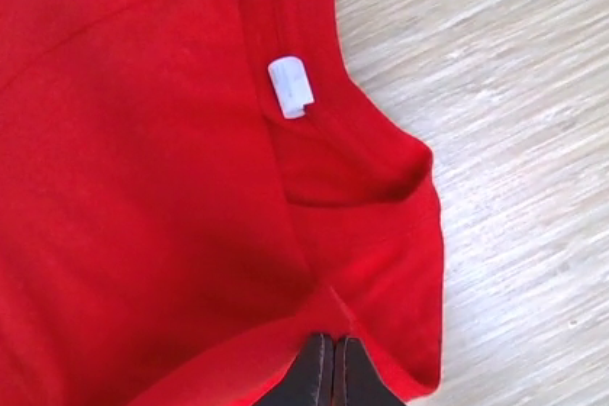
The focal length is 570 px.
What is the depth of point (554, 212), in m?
0.308
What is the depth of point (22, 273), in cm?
26.7
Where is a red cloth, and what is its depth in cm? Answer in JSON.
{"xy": [118, 242], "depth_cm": 27.0}
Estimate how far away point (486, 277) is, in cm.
31.2
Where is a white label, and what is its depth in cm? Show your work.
Location: (289, 76)
Endpoints: (282, 59), (302, 115)
Apparent size = sqrt((302 - 282)**2 + (115 - 59)**2) = 59 px
Physical size ~ 2.6 cm
Depth = focal length * physical size / apparent size = 570 * 2.6 / 59 = 25.1 cm
